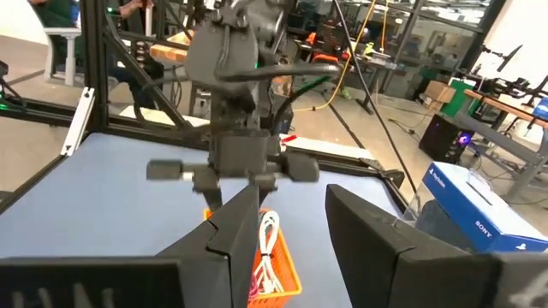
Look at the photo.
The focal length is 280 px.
Q1. vertical offset of the orange basket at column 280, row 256 from the tool axis in the gripper frame?
A1. Down by 8.4in

Q2. In the direction the gripper is pointing, how far off is the orange basket?
A2. 8.3in

